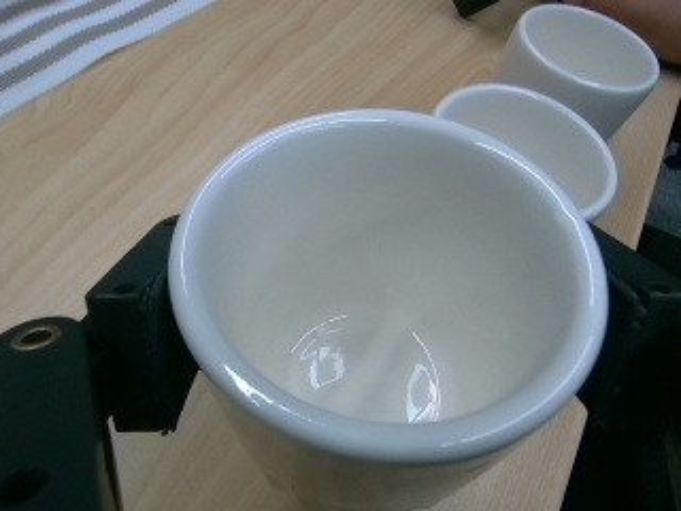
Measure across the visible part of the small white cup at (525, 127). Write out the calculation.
Real span ≈ 6.0 cm
Opposite edges: (467, 88), (617, 190)
Span in pixels = sqrt((617 - 467)^2 + (190 - 88)^2) = 181 px
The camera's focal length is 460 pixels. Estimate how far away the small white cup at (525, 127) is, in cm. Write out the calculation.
Depth = focal length * real span / span in pixels = 460 * 6.0 / 181 = 15.2 cm
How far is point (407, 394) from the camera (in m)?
0.119
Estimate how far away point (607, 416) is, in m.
0.080
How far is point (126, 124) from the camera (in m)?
0.223
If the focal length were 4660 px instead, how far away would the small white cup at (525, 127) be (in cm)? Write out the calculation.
Depth = focal length * real span / span in pixels = 4660 * 6.0 / 181 = 154.5 cm
